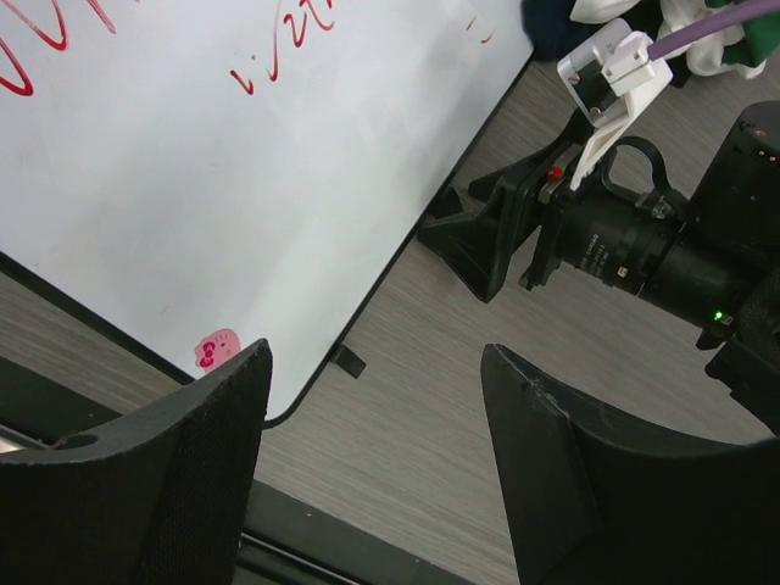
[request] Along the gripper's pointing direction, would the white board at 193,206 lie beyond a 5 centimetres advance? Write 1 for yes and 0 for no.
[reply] 1
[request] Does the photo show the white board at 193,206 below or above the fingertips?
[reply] The white board at 193,206 appears above the fingertips in the photo.
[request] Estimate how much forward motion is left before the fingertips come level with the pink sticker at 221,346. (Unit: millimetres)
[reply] 52 millimetres more.
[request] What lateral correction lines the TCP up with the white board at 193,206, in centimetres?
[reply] About 8.3 centimetres to the left, I think.
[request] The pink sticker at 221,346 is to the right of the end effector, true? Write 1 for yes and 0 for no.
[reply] 0
